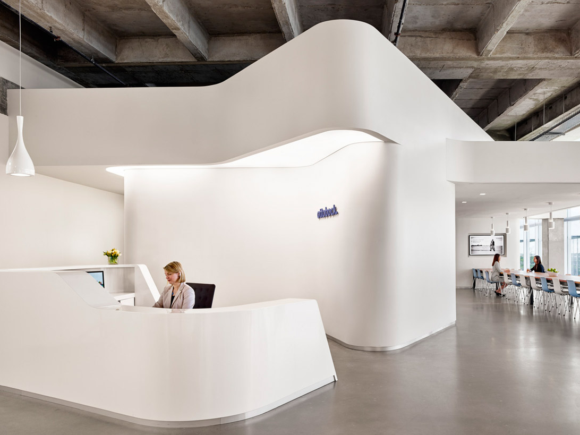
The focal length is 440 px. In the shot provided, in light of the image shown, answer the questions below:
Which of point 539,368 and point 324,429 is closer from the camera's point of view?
point 324,429

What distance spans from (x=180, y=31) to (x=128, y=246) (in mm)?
3938

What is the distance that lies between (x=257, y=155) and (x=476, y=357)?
4.20 meters

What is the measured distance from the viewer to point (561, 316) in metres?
8.86

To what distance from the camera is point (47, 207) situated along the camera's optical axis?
28.6 feet

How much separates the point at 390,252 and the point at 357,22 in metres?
3.01

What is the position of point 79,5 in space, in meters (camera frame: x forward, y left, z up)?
(7.89, 3.67, 3.72)

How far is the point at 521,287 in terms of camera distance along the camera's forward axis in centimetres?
1250

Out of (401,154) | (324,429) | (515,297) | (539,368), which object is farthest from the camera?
(515,297)

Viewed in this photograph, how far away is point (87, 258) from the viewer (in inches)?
405

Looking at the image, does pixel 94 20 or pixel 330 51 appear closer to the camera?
pixel 330 51

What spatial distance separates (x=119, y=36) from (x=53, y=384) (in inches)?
287

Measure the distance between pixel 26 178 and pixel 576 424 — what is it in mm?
8855

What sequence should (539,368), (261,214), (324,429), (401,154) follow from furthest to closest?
(261,214)
(401,154)
(539,368)
(324,429)

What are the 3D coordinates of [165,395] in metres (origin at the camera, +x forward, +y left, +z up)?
(3.55, 0.99, -1.43)

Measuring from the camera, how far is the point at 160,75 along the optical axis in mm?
10770

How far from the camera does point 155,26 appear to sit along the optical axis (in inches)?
340

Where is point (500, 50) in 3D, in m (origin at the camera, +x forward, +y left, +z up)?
(8.12, -4.03, 3.20)

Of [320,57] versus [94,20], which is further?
[94,20]

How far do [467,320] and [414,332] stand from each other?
2557 mm

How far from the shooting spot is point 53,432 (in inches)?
138

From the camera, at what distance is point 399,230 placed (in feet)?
20.1

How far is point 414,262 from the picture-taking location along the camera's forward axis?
6.51 m
